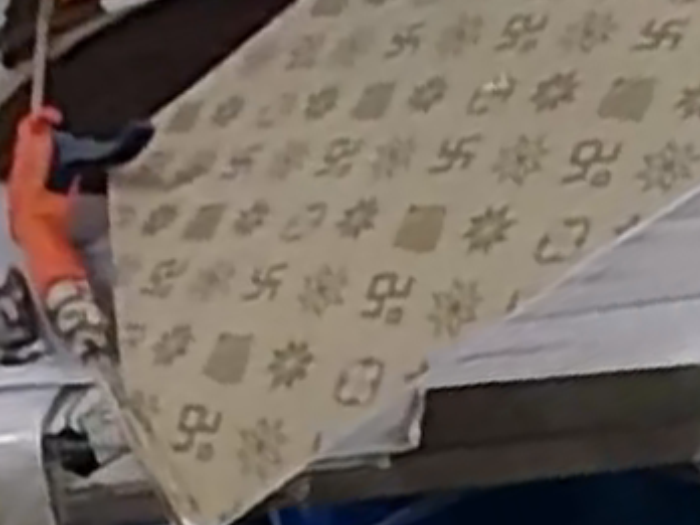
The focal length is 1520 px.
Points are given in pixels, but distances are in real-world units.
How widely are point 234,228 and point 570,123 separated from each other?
6.14 inches

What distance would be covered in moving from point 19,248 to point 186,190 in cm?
9.1

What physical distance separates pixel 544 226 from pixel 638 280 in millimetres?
57

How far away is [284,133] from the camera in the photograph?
2.169ft

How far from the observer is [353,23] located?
689 mm

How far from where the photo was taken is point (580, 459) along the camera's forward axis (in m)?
0.635

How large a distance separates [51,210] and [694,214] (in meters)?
0.305

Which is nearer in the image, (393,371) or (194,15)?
(393,371)

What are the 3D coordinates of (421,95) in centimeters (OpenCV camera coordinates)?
(3.0, -6.9, 63.2)

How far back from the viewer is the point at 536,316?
0.583m

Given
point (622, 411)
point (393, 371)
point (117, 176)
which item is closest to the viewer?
point (393, 371)

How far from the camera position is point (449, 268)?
0.560 m

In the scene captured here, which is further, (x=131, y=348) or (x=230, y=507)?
(x=131, y=348)

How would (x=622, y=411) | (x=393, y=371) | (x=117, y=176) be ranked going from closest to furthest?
(x=393, y=371)
(x=622, y=411)
(x=117, y=176)

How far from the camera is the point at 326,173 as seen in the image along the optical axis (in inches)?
25.02

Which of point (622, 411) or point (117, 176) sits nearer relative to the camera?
point (622, 411)

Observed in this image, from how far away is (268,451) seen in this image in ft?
1.856

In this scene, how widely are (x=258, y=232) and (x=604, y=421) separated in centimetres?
16.1

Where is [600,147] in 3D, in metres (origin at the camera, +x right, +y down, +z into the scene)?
(0.091, -0.042, 0.548)

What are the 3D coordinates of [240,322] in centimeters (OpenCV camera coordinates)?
(-4.2, 2.4, 61.1)

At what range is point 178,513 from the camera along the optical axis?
57.4 centimetres

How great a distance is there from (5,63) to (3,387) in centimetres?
29.6

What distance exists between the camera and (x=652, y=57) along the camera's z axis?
1.850 ft
